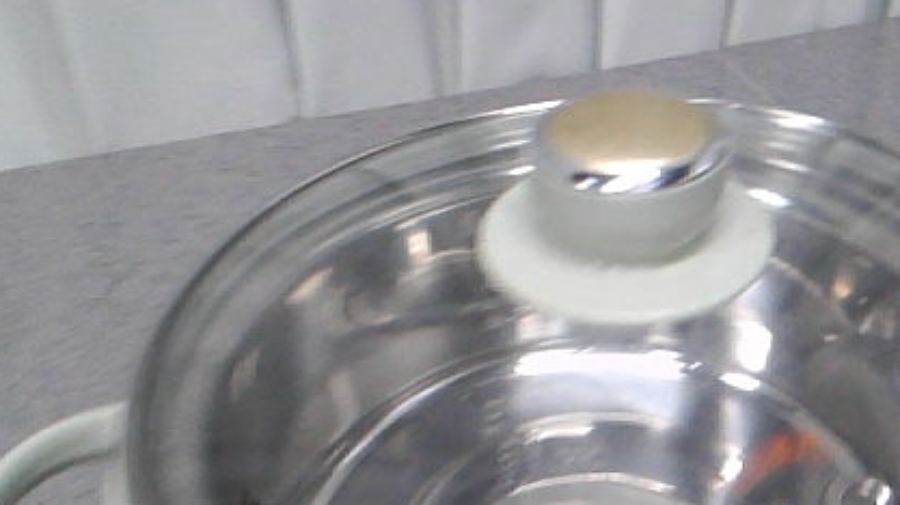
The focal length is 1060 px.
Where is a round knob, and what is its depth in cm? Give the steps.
Pixel: (631, 158)
Endpoints: (534, 175), (724, 175)
Size in the image = 724 − 534 = 190 px
Physical size ≈ 4.1 cm
Distance = focal length × physical size ÷ size in the image = 1060 × 4.1 ÷ 190 = 22.9 cm
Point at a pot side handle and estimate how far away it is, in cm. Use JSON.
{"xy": [87, 437], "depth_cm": 26.3}
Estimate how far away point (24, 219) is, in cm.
54.2
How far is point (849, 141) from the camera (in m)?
0.329
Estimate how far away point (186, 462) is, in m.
0.242
